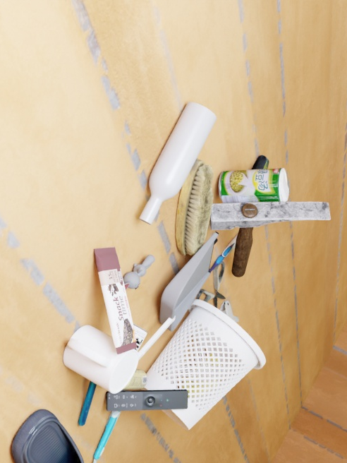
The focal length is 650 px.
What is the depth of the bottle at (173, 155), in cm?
100.0
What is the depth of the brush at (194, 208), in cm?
114.0
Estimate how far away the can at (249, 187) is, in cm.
121.6
